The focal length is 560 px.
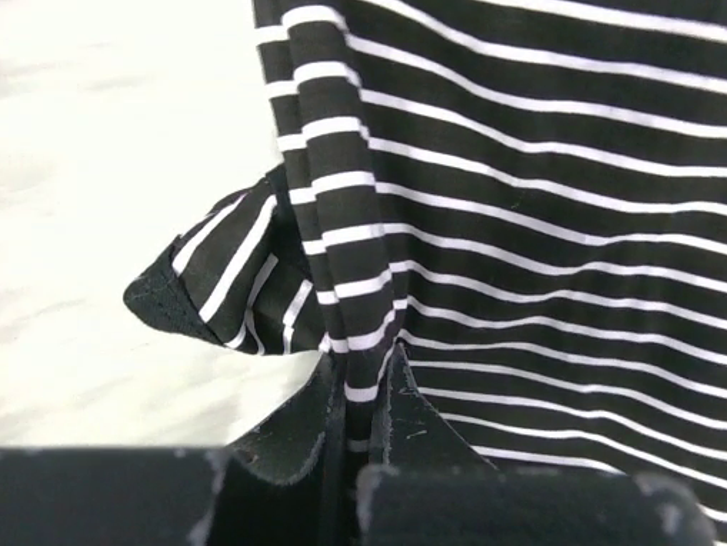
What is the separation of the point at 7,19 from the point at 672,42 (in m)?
0.18

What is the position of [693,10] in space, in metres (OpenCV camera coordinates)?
(0.082, -0.065, 0.135)

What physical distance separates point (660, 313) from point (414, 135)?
0.311 ft

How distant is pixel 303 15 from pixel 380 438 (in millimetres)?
91

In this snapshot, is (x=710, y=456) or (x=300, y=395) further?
(x=710, y=456)

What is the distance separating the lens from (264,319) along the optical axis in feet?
0.47

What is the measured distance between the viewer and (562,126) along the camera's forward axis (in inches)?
5.87

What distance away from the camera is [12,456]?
0.04m

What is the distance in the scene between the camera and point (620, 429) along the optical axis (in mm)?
186

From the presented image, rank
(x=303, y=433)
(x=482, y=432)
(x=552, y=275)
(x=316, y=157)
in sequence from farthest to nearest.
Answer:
1. (x=482, y=432)
2. (x=552, y=275)
3. (x=316, y=157)
4. (x=303, y=433)

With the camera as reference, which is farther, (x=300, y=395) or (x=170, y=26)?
(x=170, y=26)

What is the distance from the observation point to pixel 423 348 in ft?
0.59

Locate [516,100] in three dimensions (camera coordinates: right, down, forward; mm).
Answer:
(41, -46, 148)

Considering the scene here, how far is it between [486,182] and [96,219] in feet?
0.40

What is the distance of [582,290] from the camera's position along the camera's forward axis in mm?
169

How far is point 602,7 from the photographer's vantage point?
13.7 cm

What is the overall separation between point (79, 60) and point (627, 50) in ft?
0.49

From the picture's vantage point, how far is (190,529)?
0.03m

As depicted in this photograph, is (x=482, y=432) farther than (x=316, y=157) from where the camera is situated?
Yes

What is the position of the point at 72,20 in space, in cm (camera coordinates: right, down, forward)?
(-7.9, -6.8, 15.7)

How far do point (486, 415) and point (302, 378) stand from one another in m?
0.07

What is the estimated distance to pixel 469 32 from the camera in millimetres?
142

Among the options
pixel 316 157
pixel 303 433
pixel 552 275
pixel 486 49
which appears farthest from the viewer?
pixel 552 275
